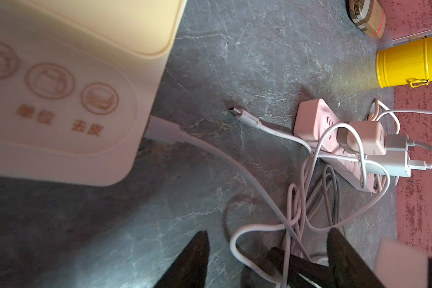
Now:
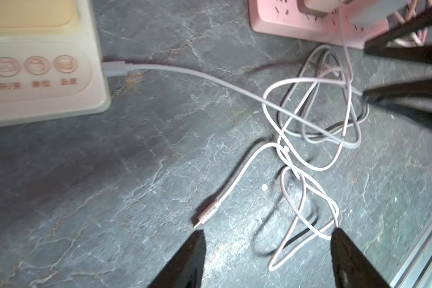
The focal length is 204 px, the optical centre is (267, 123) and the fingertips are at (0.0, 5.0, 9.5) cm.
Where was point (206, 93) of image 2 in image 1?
[233, 190]
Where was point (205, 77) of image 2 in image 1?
[240, 169]
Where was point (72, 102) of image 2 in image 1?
[76, 169]
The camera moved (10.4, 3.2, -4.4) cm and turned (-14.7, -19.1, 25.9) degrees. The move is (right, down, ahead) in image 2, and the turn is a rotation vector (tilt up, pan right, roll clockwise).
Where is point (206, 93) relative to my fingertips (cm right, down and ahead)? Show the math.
In image 1: (233, 190)
Lens distortion: small
With the camera's turn undone = (233, 190) rotated by (14.7, 19.1, -25.9) degrees = (320, 130)
Parallax in x = 320 − 206 = 114 px
Pixels from centre = 320 − 267 = 53 px
Depth = (focal length × move right − pixels from centre × move ahead) / parallax = (204 × 10.4 − 53 × (-4.4)) / 114 = (2121.6 − (-233.2)) / 114 = 2354.8 / 114 = 20.7 cm
Right of the camera = (x − centre x) × depth / focal length = (206 − 267) × 20.7 / 204 = -6.2 cm
Down from the camera = (y − centre y) × depth / focal length = (93 − 123) × 20.7 / 204 = -3.0 cm
Offset = (right, down, depth) − fingertips = (-6.2, -3.0, 20.7) − (0.0, 5.0, 9.5) = (-6.2, -8.0, 11.2) cm
Between the fingers? no
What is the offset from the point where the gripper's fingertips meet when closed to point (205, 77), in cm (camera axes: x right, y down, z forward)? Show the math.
In image 1: (240, 169)
Lens distortion: small
With the camera's turn undone = (240, 169) rotated by (14.7, 19.1, -25.9) degrees = (318, 109)
Parallax in x = 318 − 205 = 113 px
Pixels from centre = 318 − 267 = 51 px
Depth = (focal length × move right − pixels from centre × move ahead) / parallax = (204 × 10.4 − 51 × (-4.4)) / 113 = (2121.6 − (-224.4)) / 113 = 2346 / 113 = 20.8 cm
Right of the camera ≈ -6.3 cm
Down from the camera ≈ -4.4 cm
Offset = (right, down, depth) − fingertips = (-6.3, -4.4, 20.8) − (0.0, 5.0, 9.5) = (-6.3, -9.4, 11.3) cm
Between the fingers? no
